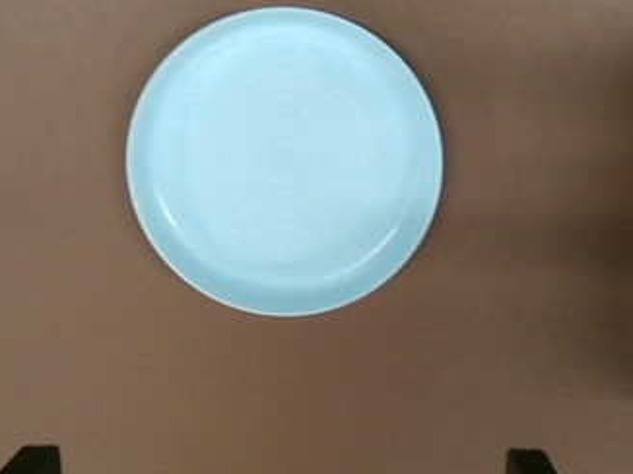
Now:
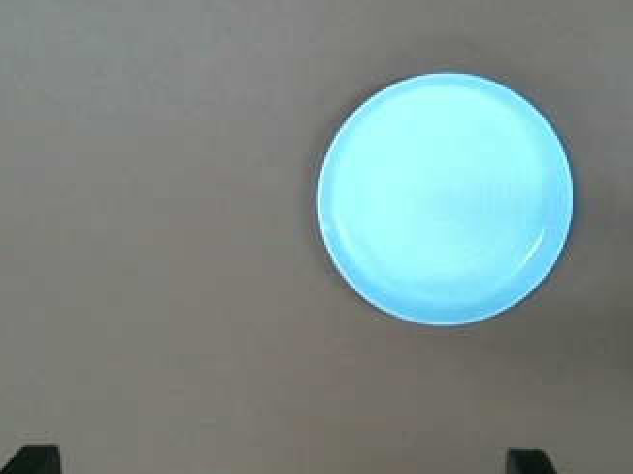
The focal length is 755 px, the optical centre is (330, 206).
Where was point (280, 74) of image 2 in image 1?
[68, 12]
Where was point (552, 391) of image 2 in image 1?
[428, 378]
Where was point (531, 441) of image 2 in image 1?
[406, 434]
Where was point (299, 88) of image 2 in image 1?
[95, 29]
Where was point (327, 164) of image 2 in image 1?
[137, 122]
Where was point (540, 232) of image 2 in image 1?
[407, 200]
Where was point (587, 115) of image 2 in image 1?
[459, 51]
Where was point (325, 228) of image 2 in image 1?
[139, 203]
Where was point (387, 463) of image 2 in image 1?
[242, 468]
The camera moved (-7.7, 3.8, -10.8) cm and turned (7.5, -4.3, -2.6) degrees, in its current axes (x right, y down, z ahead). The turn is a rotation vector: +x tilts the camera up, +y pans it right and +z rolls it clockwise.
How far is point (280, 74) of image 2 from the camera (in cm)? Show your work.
Same point in image 1: (68, 12)
Lens distortion: small
Corrected for the turn = (68, 12) rotated by (-7.5, 4.3, 2.6) degrees = (142, 108)
Disparity in x = 142 − 280 = -138 px
Pixels from centre = 142 − 330 = -188 px
Depth = (focal length × move right − pixels from centre × move ahead) ÷ disparity = (755 × (-7.7) − (-188) × (-10.8)) ÷ (-138) = (-5813.5 − 2030.4) ÷ (-138) = -7843.9 ÷ (-138) = 56.8 cm
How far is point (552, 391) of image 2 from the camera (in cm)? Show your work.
Same point in image 1: (428, 378)
Lens distortion: small
Corrected for the turn = (428, 378) rotated by (-7.5, 4.3, 2.6) degrees = (481, 495)
Disparity in y = 495 − 391 = 104 px
Pixels from centre = 495 − 206 = 289 px
Depth = (focal length × move down − pixels from centre × move ahead) ÷ disparity = (755 × 3.8 − 289 × (-10.8)) ÷ 104 = (2869 − (-3121.2)) ÷ 104 = 5990.2 ÷ 104 = 57.6 cm
